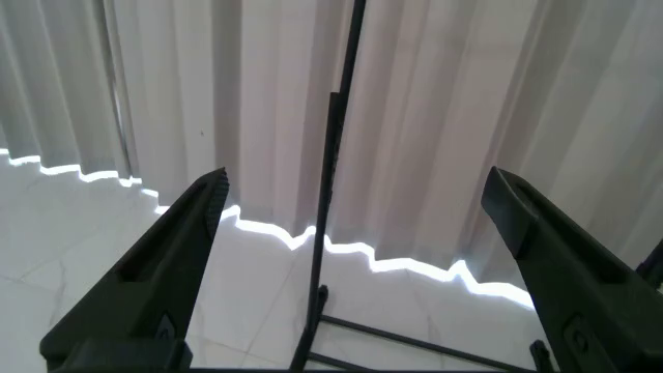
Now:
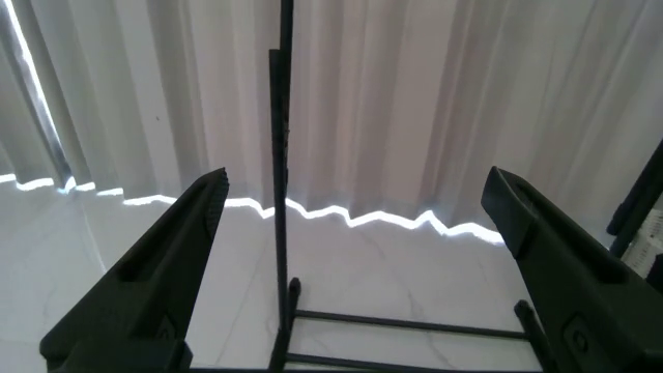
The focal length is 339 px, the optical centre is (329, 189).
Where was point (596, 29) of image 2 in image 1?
[644, 90]
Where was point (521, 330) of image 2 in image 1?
[534, 368]
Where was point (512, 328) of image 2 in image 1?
[525, 366]
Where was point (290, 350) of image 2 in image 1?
[312, 349]
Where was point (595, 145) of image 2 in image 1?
[632, 200]
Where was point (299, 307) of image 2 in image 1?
[325, 312]
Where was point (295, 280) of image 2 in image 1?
[324, 287]
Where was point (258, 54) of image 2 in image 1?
[316, 80]
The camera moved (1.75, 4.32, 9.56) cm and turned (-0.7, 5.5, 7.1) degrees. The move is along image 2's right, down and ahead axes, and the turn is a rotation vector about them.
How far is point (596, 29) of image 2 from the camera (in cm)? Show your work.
Same point in image 1: (644, 90)
Lens distortion: small
Without the rotation = (644, 90) rotated by (0.7, -5.5, -7.1) degrees = (576, 60)
Parallax in y = 60 - 29 = 31 px
Pixels from centre = 60 - 189 = -129 px
Depth = (focal length * move down - pixels from centre * move ahead) / parallax = (339 * 4.32 - (-129) * 9.56) / 31 = (1464.48 - (-1233.24)) / 31 = 2697.72 / 31 = 87.0 cm
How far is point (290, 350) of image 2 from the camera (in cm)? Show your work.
Same point in image 1: (312, 349)
Lens distortion: small
Without the rotation = (312, 349) rotated by (0.7, -5.5, -7.1) degrees = (299, 348)
Parallax in x = 299 - 290 = 9 px, too small to triangulate
Depth ≈ 91.5 cm
